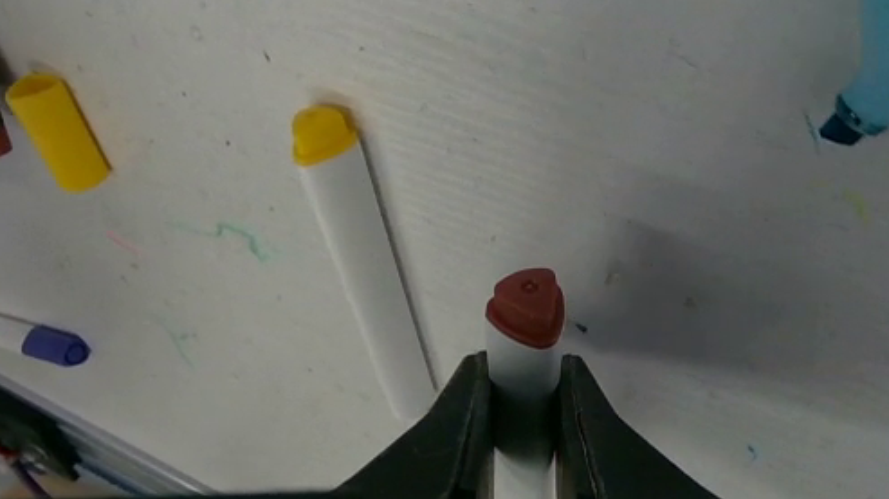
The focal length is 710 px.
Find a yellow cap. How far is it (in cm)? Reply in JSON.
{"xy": [42, 103], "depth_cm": 17.3}
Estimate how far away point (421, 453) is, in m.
0.099
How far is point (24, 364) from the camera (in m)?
0.367
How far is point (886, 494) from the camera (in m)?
0.146
